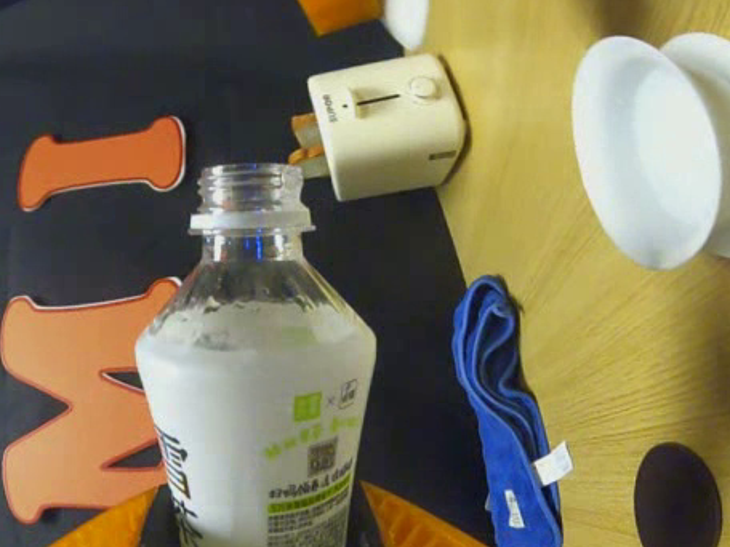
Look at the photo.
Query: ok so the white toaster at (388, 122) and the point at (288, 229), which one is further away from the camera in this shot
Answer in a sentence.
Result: Ranking the white toaster at (388, 122) and the point at (288, 229) by depth, the farther comes out as the white toaster at (388, 122).
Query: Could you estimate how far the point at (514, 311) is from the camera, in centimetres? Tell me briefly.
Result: The point at (514, 311) is at a depth of 50.9 centimeters.
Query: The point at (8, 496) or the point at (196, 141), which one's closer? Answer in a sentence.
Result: Between the point at (196, 141) and the point at (8, 496), the one more in the foreground is the point at (8, 496).
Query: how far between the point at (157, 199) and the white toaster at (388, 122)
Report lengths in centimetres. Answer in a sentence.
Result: The point at (157, 199) and the white toaster at (388, 122) are 40.3 centimeters apart.
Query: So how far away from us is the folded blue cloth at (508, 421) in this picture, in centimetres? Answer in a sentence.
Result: The distance from the camera to the folded blue cloth at (508, 421) is 48.7 centimeters.
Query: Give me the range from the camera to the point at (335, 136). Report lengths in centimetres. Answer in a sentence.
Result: As far as I can tell, the point at (335, 136) is 52.6 centimeters from the camera.
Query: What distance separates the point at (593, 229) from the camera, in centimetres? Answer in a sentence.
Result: Along the camera's viewing axis, the point at (593, 229) is 33.0 centimeters out.
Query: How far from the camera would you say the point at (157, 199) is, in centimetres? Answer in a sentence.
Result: From the lens, the point at (157, 199) is about 72.8 centimeters away.
